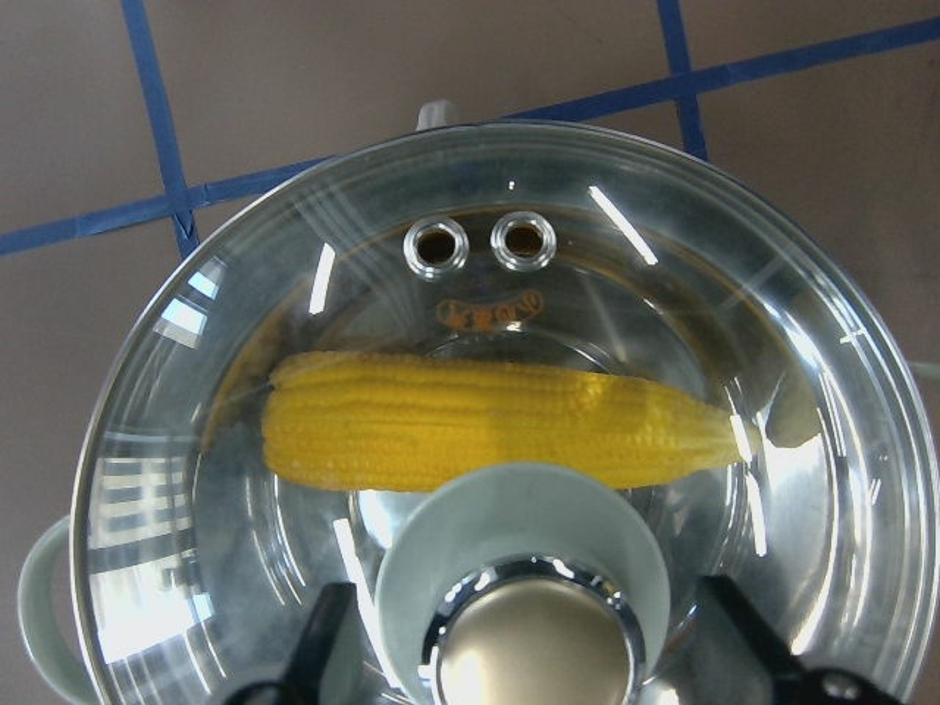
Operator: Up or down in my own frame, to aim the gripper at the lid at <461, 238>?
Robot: up
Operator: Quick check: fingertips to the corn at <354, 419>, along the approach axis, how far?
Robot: approximately 0.076 m
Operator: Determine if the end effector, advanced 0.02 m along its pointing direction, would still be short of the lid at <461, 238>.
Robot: yep
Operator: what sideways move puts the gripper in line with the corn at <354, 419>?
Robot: left by 0.053 m
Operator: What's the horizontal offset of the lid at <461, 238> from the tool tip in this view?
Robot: left by 0.016 m
